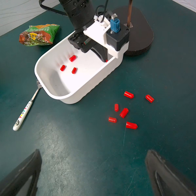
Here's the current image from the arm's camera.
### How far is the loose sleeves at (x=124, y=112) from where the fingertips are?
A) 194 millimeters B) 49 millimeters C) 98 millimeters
A

